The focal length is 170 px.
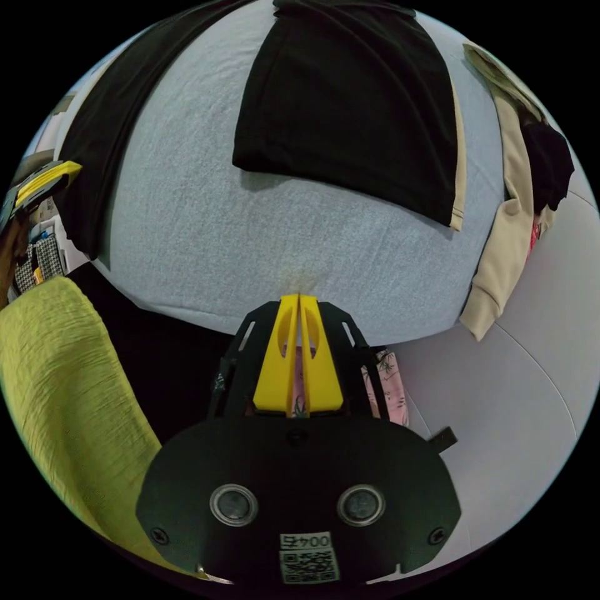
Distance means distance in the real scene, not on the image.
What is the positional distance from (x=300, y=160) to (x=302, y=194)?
0.025 meters

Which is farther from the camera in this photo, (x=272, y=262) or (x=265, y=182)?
(x=272, y=262)

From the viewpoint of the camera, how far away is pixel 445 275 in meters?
0.152

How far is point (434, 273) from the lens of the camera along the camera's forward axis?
14.9 cm

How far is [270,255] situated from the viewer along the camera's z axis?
12.9 centimetres

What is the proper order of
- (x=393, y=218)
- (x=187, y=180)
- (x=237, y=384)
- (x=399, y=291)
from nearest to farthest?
(x=237, y=384) < (x=187, y=180) < (x=393, y=218) < (x=399, y=291)

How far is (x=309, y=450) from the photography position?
0.040 meters

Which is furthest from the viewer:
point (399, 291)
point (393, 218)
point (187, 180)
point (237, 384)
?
point (399, 291)

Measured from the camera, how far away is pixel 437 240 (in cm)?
13.2

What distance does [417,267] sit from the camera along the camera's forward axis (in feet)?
0.473

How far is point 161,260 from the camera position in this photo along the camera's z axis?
0.392 feet

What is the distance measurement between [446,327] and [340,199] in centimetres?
22.4

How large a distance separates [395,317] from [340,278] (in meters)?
0.082

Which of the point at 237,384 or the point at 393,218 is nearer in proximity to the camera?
the point at 237,384

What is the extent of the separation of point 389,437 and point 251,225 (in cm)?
14.1

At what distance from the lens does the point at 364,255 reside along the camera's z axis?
135 mm

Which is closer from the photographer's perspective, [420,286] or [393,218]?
[393,218]

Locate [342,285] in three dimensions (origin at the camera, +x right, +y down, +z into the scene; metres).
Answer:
(0.035, -0.016, 0.146)

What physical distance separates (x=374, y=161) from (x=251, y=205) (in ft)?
0.324

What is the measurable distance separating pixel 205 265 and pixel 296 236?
7.7 centimetres

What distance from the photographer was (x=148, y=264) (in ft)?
0.389

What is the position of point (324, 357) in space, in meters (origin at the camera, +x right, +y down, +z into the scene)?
(0.011, 0.024, 0.076)

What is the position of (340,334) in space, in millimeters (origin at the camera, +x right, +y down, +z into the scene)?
(20, 16, 87)
